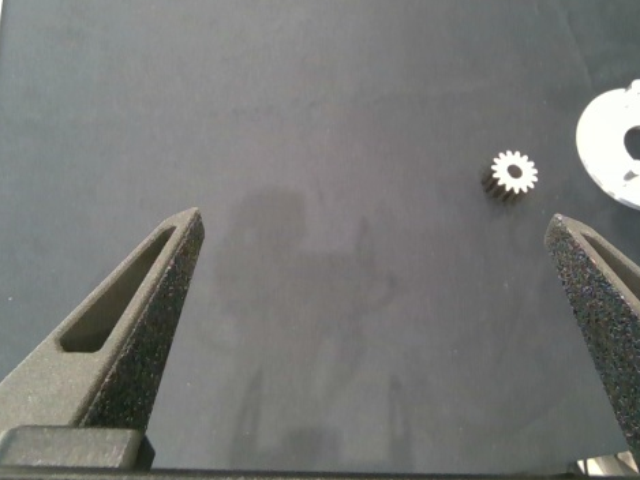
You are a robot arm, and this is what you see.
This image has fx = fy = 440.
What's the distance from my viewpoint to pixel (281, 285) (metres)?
0.367 m
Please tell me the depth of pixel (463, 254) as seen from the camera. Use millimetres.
381 mm
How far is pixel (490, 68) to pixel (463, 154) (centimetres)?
11.2 cm
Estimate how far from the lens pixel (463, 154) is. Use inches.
16.3 in
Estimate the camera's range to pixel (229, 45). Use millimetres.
448 mm
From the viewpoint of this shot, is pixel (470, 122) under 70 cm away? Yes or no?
yes
